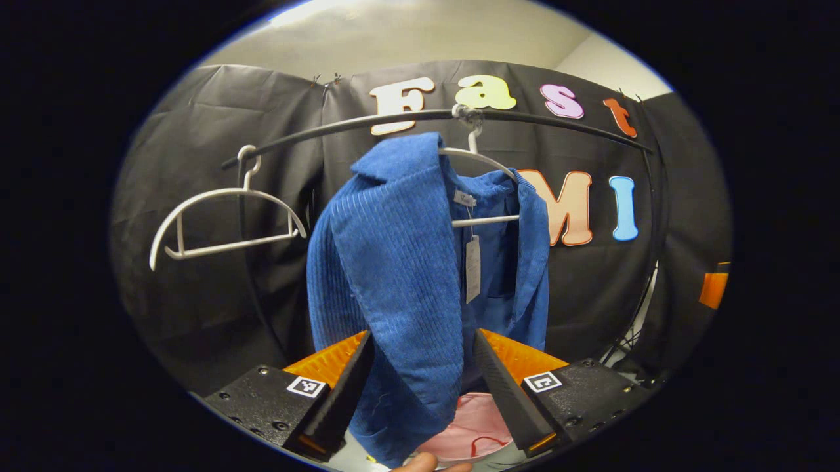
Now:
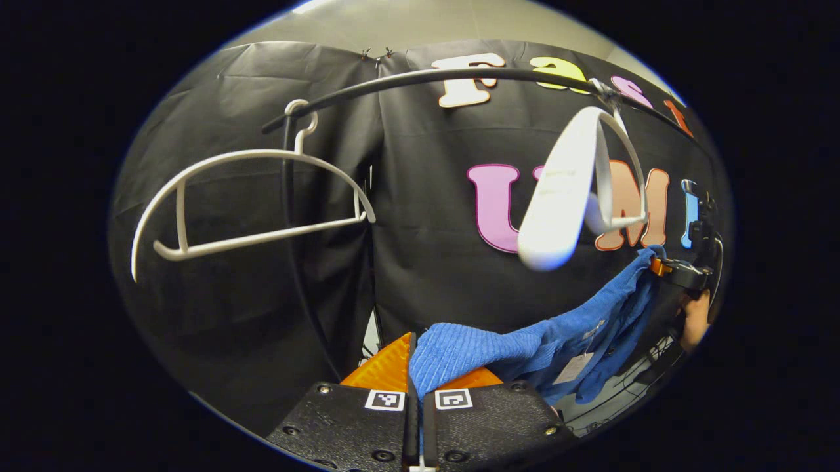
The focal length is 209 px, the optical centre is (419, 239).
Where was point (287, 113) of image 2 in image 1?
[239, 157]
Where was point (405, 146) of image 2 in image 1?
[341, 172]
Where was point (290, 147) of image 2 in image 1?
[241, 184]
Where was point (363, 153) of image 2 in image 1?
[305, 179]
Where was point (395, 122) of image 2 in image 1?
[334, 149]
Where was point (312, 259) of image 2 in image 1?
[263, 273]
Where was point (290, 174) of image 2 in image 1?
[242, 204]
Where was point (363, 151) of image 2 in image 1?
[305, 178]
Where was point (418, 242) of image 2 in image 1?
hidden
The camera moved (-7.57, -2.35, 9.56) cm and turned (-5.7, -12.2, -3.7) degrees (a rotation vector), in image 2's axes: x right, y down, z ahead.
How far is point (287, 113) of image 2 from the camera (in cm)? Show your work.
Same point in image 1: (239, 157)
Lens distortion: too large to triangulate
Estimated depth ≈ 16.6 cm
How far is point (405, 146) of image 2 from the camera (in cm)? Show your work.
Same point in image 1: (341, 172)
Lens distortion: too large to triangulate
Estimated depth ≈ 65.9 cm
